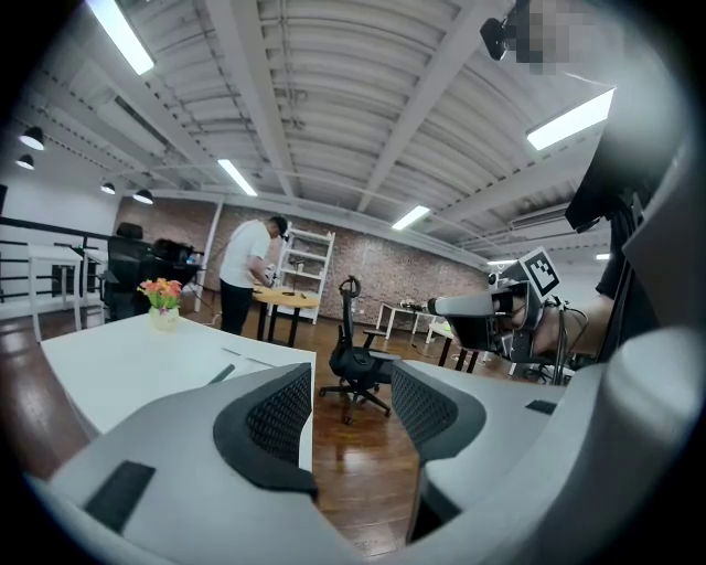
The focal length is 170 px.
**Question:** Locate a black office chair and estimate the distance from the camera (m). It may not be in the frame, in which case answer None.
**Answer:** 356,363, 1.36 m

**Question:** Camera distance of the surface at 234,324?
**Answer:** 1.37 m

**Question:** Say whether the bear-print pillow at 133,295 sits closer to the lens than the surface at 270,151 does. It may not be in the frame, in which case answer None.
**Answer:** None

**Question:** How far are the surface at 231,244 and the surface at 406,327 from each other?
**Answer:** 4.62 m

